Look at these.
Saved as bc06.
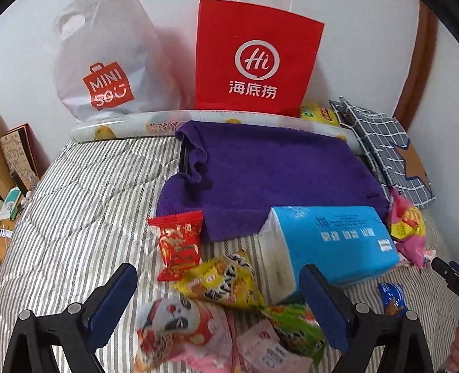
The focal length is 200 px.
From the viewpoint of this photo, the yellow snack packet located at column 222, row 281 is fourteen centimetres away.
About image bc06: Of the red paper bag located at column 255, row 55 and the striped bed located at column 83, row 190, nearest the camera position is the striped bed.
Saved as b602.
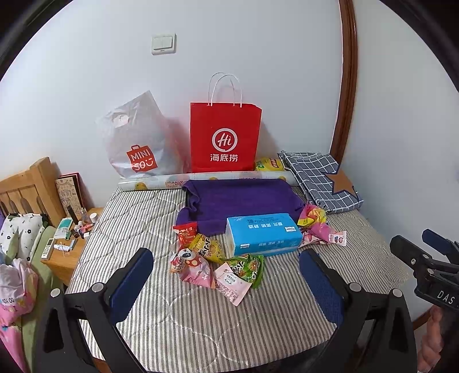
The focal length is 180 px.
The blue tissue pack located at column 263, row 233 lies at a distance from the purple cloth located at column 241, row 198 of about twenty-two centimetres.
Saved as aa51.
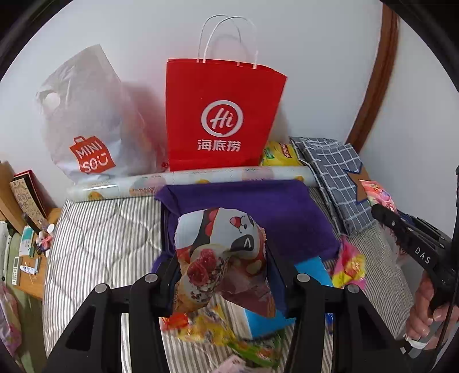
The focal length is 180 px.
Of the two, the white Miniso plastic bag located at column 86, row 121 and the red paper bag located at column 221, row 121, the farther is the red paper bag.
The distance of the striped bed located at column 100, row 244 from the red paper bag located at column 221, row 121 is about thirty-five centimetres.
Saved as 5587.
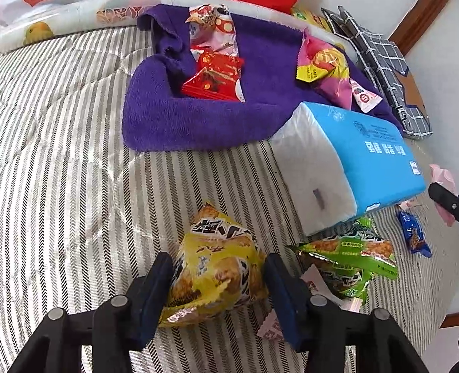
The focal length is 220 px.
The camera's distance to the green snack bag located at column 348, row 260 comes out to eleven centimetres.
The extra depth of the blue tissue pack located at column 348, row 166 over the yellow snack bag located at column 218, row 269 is three centimetres.
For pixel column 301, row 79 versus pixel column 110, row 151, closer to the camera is pixel column 110, row 151.
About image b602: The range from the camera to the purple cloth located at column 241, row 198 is fifty-five centimetres.
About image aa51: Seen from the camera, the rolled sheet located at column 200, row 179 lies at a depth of thirty-six centimetres.
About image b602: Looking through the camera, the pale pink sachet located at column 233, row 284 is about twenty-nine centimetres away.
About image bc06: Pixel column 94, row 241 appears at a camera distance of twenty centimetres.
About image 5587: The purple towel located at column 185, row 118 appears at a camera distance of fourteen centimetres.
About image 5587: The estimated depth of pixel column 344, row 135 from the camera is fourteen centimetres.
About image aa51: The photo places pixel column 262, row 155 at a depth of forty-six centimetres.
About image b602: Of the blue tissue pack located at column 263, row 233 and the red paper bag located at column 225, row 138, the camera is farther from the red paper bag.
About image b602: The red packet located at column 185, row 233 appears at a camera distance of thirty-seven centimetres.
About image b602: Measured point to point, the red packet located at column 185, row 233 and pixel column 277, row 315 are twenty-five centimetres apart.
